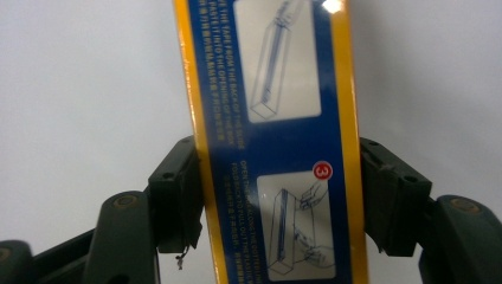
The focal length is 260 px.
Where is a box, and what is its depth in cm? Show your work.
Location: (266, 56)
Endpoints: (196, 147), (357, 134)
Size in the image = √((357 - 196)² + (147 - 134)²) = 162 px
Real size ≈ 5.0 cm
Depth = focal length × real size / size in the image = 260 × 5.0 / 162 = 8.0 cm
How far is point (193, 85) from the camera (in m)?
0.080
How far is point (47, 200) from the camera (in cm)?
15.4
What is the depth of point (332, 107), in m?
0.078
